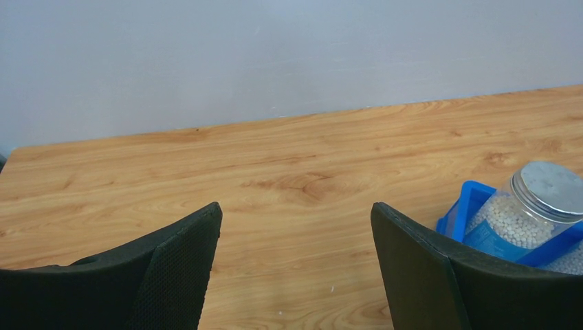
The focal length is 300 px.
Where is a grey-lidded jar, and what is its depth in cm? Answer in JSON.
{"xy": [531, 209], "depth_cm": 24.5}
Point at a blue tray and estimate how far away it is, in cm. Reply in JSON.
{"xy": [476, 192], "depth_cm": 33.1}
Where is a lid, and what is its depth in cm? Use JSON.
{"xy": [553, 185], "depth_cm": 24.6}
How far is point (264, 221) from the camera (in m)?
0.390
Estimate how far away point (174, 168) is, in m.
0.438
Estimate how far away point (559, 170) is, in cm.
25.7
